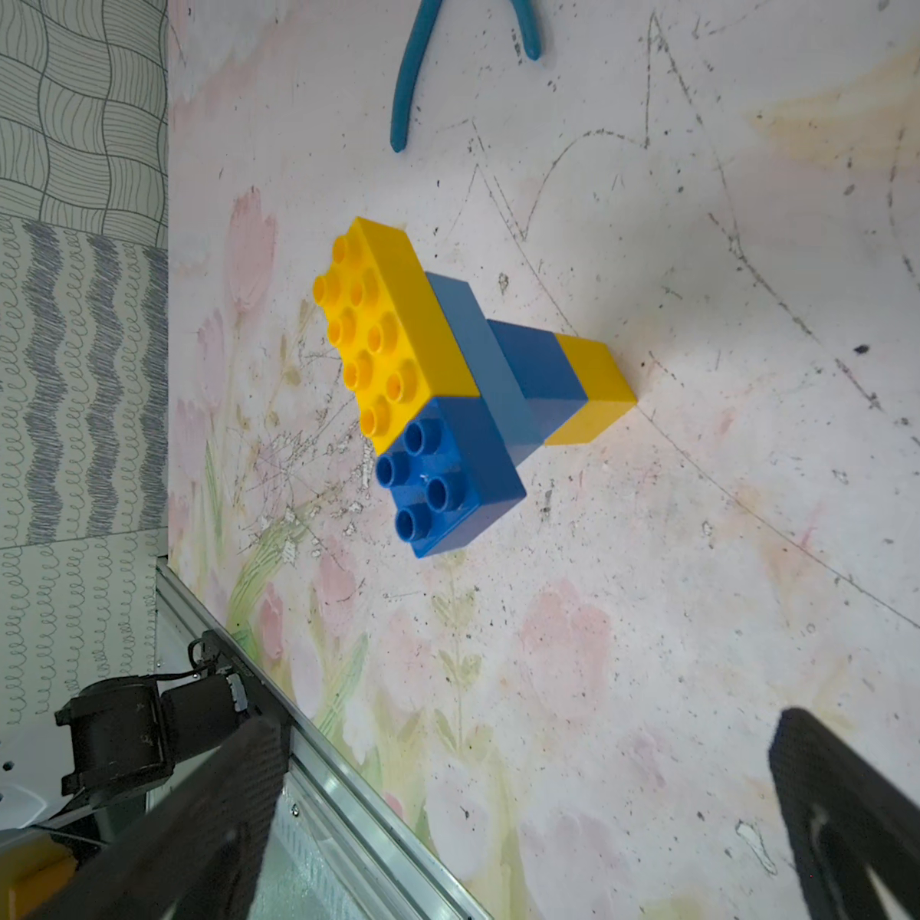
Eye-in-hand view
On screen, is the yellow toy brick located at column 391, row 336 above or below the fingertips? In the frame, the yellow toy brick located at column 391, row 336 is above the fingertips.
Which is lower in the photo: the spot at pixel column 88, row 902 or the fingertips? The spot at pixel column 88, row 902 is lower in the photo.
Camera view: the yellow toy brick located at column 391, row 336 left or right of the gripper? Should be left.
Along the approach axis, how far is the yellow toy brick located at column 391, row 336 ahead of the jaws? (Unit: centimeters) That'd be 8.2 centimeters.
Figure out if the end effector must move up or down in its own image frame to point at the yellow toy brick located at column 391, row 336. Shift up.
